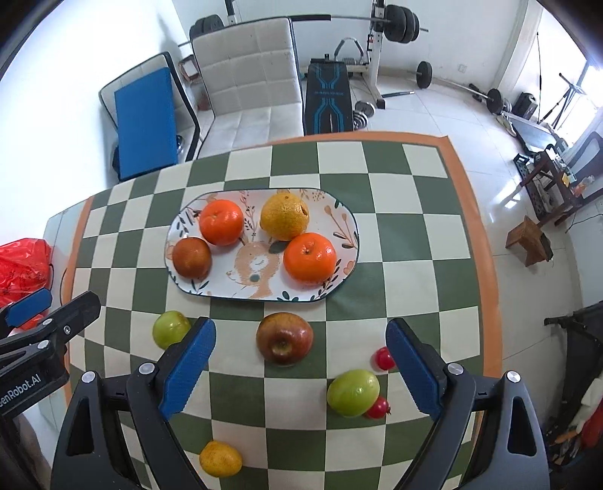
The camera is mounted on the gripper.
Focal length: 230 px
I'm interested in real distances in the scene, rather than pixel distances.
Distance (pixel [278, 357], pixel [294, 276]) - 3.7in.
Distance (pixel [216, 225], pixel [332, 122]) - 47.9in.
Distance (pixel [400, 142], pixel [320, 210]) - 8.9in.
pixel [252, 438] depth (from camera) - 9.5in.
